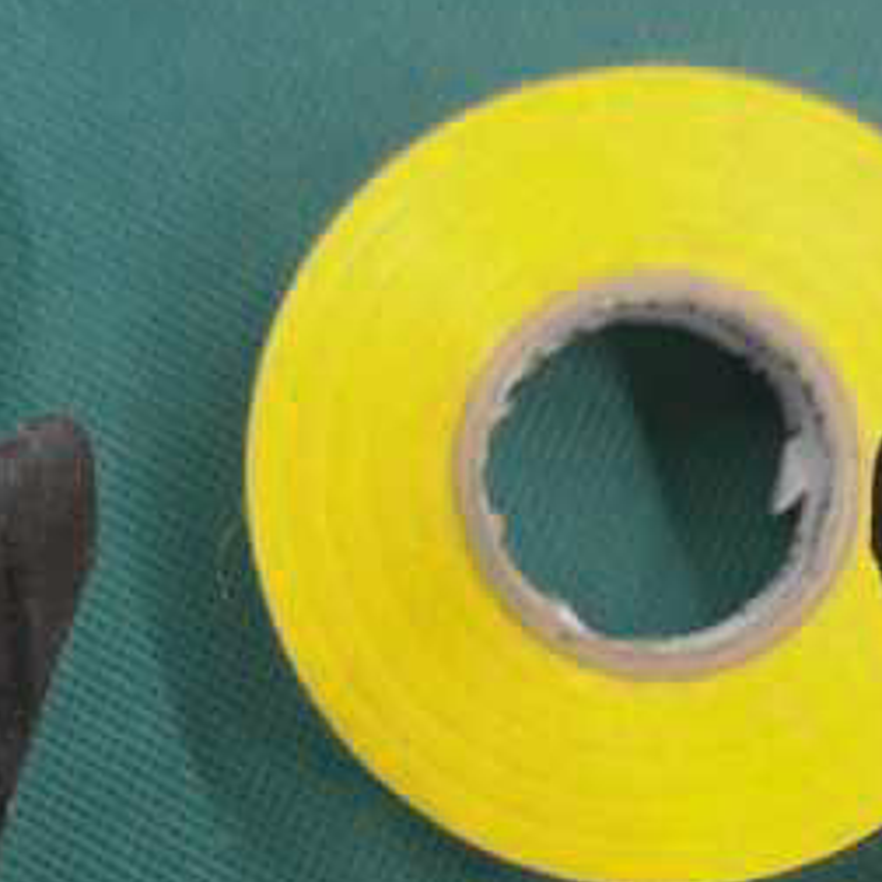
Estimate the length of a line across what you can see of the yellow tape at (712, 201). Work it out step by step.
Real size ≈ 7.1 cm
Opposite edges: (488, 847), (789, 93)
Size in pixels = √((789 - 488)² + (847 - 93)²) = 812 px
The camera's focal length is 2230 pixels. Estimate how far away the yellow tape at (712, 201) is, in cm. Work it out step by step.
Distance from the camera = focal length × real size / size in pixels = 2230 × 7.1 / 812 = 19.5 cm
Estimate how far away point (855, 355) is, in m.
0.195
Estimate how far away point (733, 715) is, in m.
0.191
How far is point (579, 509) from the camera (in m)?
0.213
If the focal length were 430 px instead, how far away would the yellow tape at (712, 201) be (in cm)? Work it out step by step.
Distance from the camera = focal length × real size / size in pixels = 430 × 7.1 / 812 = 3.8 cm
